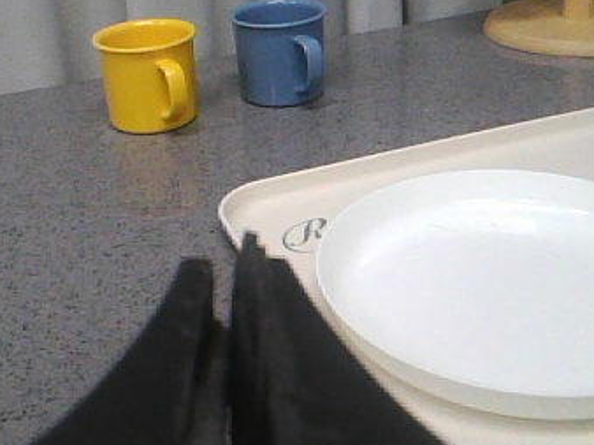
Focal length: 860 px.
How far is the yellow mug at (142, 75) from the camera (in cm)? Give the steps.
Physical size ~ 6.7 cm
Edges: (104, 75), (194, 75)
Size in the image = 194 - 104 = 90 px
Depth = focal length * physical size / size in the image = 860 * 6.7 / 90 = 64.0 cm
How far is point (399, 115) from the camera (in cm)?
62.8
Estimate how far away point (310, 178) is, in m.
0.523
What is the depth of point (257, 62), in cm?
65.5
